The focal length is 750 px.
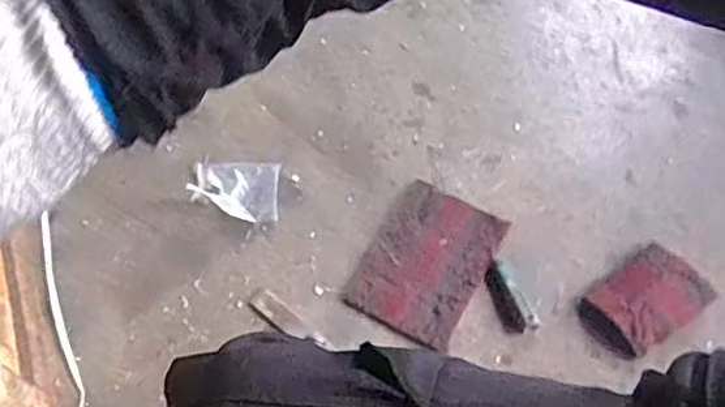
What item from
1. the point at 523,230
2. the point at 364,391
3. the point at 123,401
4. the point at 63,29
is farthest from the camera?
the point at 523,230

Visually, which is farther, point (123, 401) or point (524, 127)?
point (524, 127)

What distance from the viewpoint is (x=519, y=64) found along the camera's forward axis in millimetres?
1123

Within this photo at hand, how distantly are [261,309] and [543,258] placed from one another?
38.2 centimetres

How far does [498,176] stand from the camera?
1.069 m

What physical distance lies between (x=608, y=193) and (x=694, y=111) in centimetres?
16.7

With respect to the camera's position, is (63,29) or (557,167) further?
(557,167)

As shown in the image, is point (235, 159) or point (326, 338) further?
point (235, 159)

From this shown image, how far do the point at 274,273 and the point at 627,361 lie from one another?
467 millimetres

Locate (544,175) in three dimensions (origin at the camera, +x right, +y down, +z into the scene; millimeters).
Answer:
(260, -40, 1070)

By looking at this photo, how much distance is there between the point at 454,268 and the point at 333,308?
17.0 cm

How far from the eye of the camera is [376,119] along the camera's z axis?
3.651 feet

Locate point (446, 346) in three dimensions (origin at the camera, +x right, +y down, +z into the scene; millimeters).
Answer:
(108, 183, 961)

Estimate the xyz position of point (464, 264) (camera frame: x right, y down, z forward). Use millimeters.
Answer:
(137, 81, 998)

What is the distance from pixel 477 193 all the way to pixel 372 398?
0.609 metres

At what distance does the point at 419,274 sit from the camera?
99.4cm

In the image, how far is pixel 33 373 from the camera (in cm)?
87.7

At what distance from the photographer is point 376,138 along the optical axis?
1.094m

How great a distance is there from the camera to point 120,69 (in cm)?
23.8

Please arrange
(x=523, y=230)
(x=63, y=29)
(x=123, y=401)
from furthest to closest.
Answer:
(x=523, y=230)
(x=123, y=401)
(x=63, y=29)

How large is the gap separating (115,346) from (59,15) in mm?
795

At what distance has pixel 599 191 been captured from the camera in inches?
41.40

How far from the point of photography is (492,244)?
3.322ft
